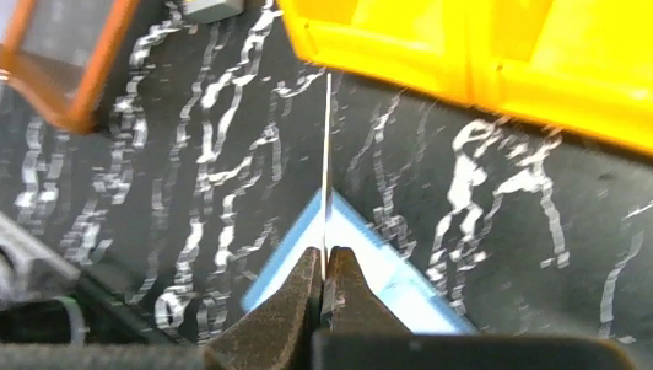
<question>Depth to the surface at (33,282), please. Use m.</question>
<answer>0.547 meters or so.</answer>
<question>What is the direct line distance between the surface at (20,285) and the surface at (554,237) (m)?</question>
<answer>0.525 meters</answer>
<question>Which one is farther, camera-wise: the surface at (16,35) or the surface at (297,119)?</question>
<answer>the surface at (16,35)</answer>
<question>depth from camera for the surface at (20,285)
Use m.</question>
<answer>Roughly 0.556 meters from the viewpoint.</answer>
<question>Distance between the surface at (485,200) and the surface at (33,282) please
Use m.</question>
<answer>It comes to 0.471 meters.</answer>
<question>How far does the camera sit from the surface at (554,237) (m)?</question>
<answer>Looks like 0.261 meters.</answer>
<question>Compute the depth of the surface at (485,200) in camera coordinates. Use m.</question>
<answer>Approximately 0.284 meters.</answer>
